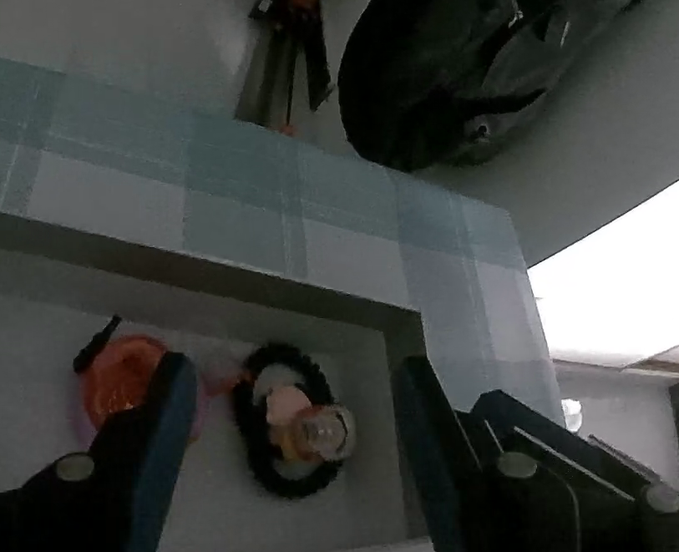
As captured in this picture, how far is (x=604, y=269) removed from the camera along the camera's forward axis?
0.57 metres

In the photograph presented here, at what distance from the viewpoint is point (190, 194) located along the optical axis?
247mm

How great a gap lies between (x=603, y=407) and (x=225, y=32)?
136.8 centimetres

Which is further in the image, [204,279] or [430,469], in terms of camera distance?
[204,279]

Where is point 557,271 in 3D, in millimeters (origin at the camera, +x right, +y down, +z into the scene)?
(252, -2, 558)

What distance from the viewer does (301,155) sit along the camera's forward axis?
0.31m

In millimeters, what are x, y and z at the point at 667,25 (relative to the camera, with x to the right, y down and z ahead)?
(349, -249, 408)

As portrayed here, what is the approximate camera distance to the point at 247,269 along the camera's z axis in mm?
172

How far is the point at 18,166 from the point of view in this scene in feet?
0.64

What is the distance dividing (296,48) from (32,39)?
1.853 ft

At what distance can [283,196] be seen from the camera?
0.28 metres

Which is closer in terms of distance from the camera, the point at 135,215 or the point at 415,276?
the point at 135,215

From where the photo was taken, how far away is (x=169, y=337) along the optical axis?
199 millimetres

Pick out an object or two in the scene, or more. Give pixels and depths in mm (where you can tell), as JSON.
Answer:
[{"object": "black bag", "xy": [511, 17], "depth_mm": 438}, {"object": "shallow grey box", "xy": [167, 261], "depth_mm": 162}, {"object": "black fuzzy ring", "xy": [286, 485]}, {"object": "blue checked cloth", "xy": [127, 168], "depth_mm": 230}]

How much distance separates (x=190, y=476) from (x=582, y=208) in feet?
1.50

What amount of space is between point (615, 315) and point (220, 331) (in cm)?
72.9

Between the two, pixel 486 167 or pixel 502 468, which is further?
pixel 486 167

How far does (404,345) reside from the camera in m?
0.22
